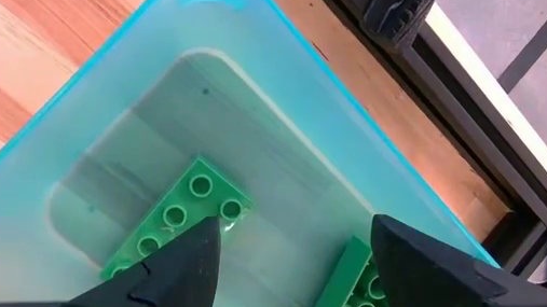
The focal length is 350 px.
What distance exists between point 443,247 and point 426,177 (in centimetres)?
12.4

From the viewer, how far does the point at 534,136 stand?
0.207 meters

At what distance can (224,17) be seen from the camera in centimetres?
16.0

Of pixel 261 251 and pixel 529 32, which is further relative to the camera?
pixel 529 32

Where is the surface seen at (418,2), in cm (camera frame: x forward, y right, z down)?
(14.1, 5.7, -5.9)

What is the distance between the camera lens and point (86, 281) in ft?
0.518

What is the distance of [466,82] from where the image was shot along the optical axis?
170 mm

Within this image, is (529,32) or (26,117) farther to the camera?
(529,32)

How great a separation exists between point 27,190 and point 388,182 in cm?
17.5

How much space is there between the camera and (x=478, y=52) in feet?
3.887

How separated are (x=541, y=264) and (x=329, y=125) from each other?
145 mm

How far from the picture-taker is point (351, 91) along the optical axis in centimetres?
17.9

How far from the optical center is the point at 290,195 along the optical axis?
0.179 metres

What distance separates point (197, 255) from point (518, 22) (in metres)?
1.486

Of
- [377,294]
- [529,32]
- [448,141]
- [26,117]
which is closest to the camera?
[26,117]

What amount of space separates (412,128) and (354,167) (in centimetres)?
3.8

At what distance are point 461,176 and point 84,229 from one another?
0.199 m

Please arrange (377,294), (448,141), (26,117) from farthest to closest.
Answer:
(448,141) > (377,294) > (26,117)

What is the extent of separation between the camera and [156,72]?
6.11 inches

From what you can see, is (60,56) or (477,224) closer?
(60,56)

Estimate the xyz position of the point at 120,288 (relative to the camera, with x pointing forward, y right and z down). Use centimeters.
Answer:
(6.2, -2.8, 2.5)

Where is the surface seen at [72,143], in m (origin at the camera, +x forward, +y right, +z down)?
(0.150, -0.087, -0.004)

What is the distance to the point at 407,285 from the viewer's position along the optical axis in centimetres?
8.3
